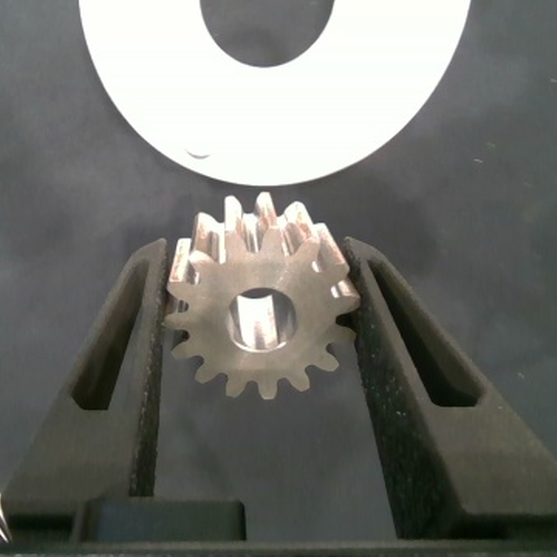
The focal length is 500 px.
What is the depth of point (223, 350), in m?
0.111
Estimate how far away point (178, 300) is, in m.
0.109
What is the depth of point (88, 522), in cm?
5.9
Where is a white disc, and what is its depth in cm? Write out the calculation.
Pixel: (259, 126)
Edge pixels: (109, 93), (430, 93)
Apparent span = 430 - 109 = 321 px
Real span ≈ 12.1 cm
Distance = focal length × real span / apparent span = 500 × 12.1 / 321 = 18.8 cm
